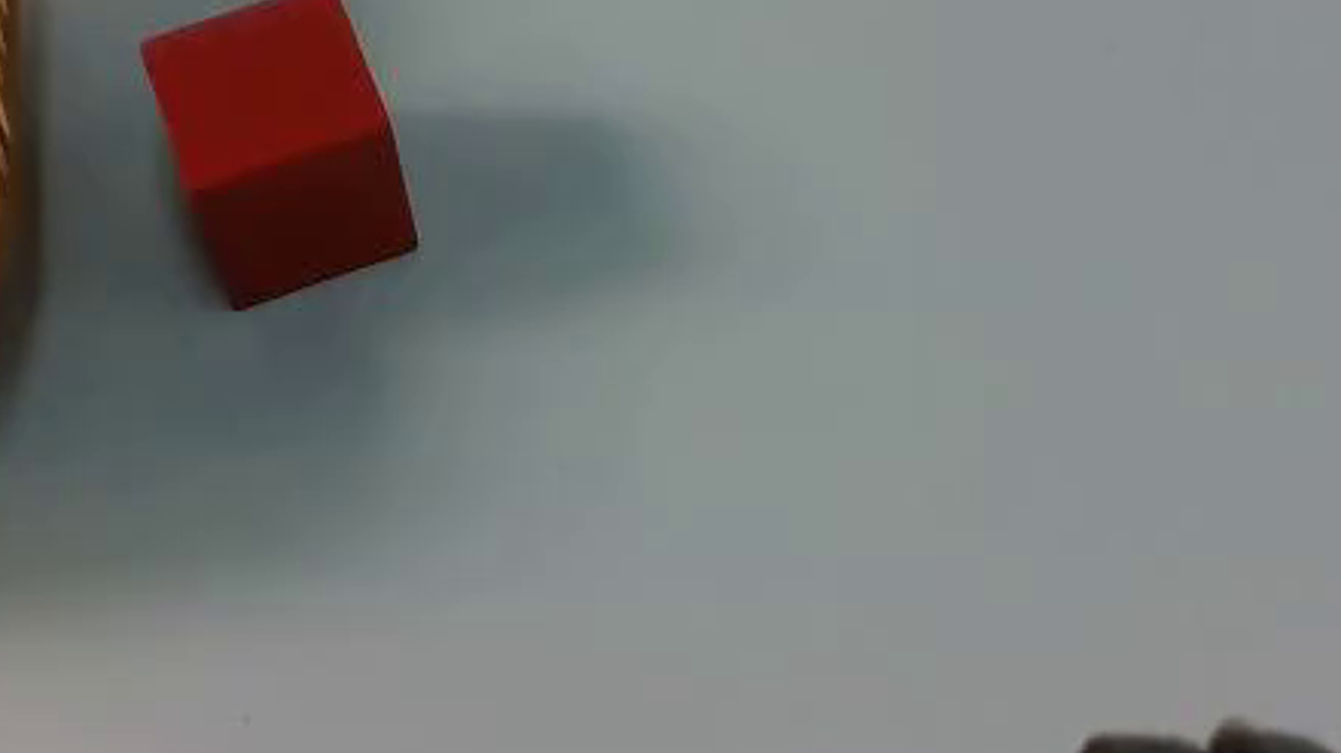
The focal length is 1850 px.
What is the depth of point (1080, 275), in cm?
43.1
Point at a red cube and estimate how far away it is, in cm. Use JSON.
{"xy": [275, 120], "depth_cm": 42.1}
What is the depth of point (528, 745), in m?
0.386
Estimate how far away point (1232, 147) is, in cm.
44.6
